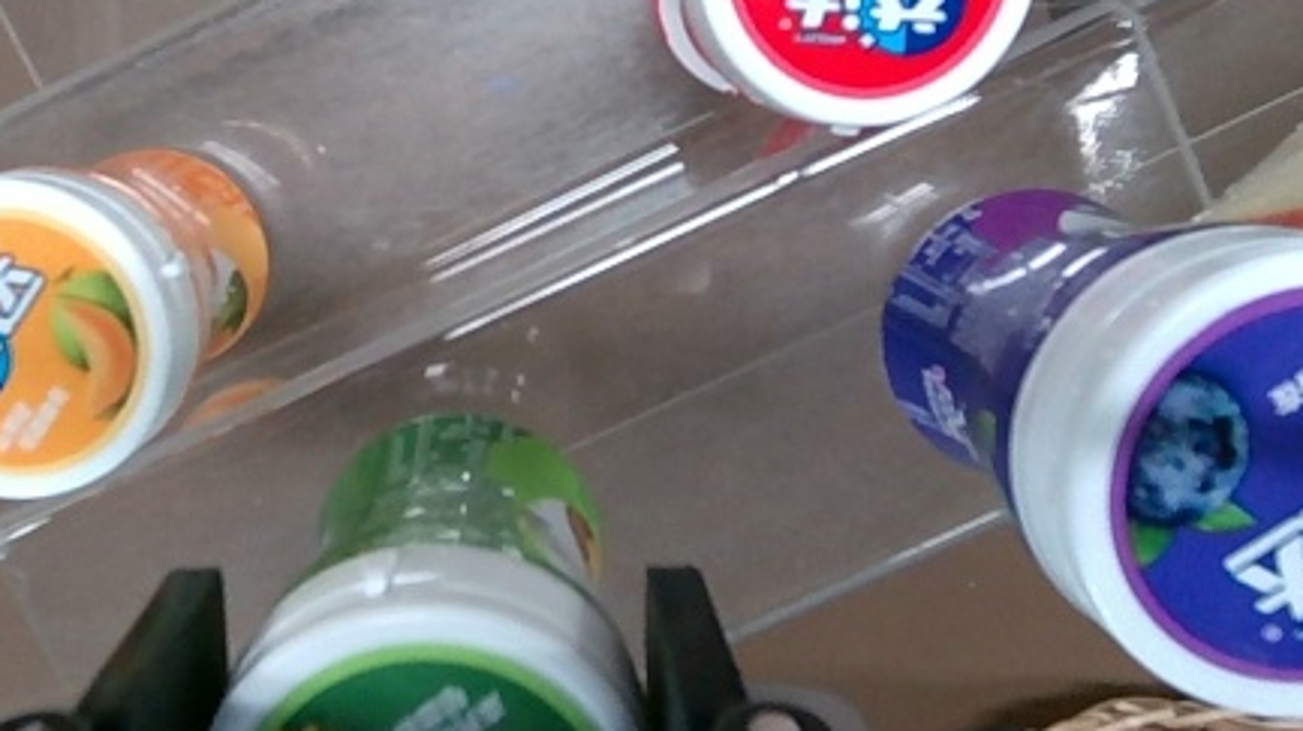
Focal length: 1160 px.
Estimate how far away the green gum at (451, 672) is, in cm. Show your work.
Actual size ≈ 4.5 cm
Edge pixels: (236, 672), (633, 672)
Apparent size = 633 - 236 = 397 px
Depth = focal length * actual size / apparent size = 1160 * 4.5 / 397 = 13.1 cm
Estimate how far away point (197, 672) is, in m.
0.134
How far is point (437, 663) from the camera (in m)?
0.125
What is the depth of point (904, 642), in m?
0.367
